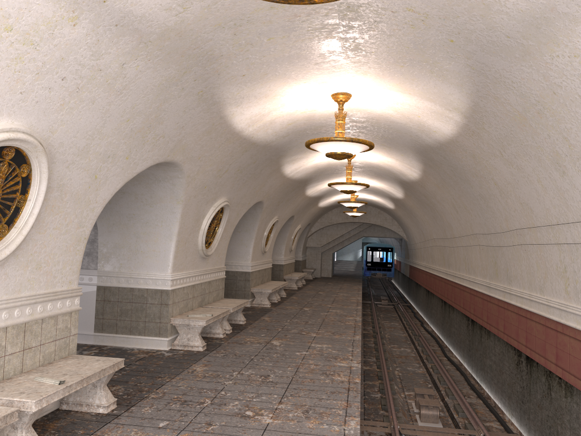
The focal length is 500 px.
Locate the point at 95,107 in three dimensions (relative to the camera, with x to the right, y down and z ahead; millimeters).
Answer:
(-1795, -1013, 4620)

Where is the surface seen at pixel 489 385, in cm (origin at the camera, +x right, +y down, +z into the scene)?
(395, 332, 996)

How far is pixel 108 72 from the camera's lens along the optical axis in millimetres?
4393

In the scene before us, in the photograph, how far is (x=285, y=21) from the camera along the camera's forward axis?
490 cm

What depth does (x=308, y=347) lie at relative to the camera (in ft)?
29.2

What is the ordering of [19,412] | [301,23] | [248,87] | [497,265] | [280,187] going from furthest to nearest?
[280,187], [497,265], [248,87], [301,23], [19,412]

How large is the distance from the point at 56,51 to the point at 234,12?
1583mm

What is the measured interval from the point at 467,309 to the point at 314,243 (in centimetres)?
1593

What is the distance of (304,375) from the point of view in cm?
696

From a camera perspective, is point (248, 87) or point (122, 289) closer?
point (248, 87)

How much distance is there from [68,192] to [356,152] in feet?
12.8

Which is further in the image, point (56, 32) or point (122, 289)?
point (122, 289)

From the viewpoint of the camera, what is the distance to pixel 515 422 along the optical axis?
27.2 feet

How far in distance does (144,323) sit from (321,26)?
5.58 m

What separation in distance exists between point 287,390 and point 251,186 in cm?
557

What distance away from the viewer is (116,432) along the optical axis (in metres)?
4.66

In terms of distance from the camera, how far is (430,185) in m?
11.8

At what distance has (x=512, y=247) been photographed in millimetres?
8093

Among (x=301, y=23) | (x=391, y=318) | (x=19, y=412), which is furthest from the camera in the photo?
(x=391, y=318)

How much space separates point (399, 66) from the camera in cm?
589

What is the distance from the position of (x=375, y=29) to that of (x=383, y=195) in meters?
14.4

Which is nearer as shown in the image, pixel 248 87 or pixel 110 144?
pixel 110 144

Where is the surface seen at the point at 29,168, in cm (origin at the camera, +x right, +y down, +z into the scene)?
(-222, -42, 429)
